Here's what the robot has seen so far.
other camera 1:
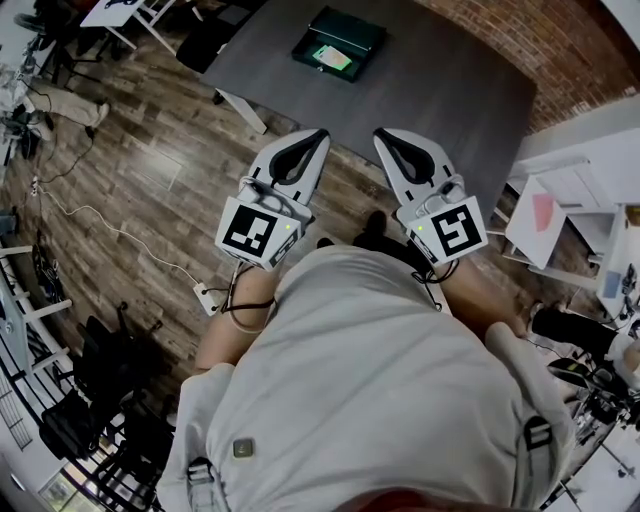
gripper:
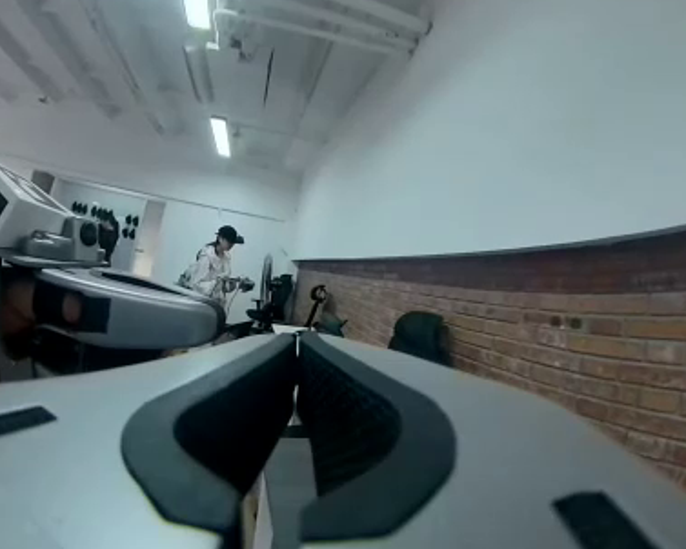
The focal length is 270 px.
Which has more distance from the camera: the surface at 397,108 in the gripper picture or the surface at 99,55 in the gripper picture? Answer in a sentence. The farther one is the surface at 99,55 in the gripper picture.
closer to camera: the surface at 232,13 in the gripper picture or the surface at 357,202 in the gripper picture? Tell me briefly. The surface at 232,13 in the gripper picture.
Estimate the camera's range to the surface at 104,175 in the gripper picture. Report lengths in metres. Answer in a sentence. It's about 3.74 m away.
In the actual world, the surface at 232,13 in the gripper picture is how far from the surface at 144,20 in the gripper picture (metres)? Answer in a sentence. They're about 1.65 m apart.
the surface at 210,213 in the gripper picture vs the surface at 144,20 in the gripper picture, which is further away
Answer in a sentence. The surface at 210,213 in the gripper picture is further away.
